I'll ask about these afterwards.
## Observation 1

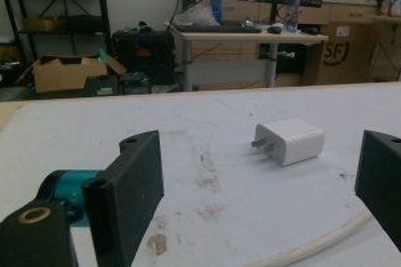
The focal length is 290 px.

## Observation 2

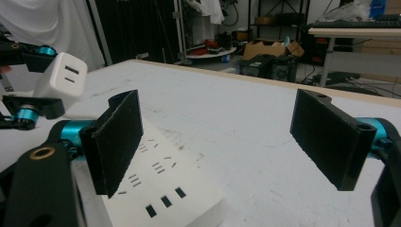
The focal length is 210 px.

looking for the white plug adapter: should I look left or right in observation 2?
left
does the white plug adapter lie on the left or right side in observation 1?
right
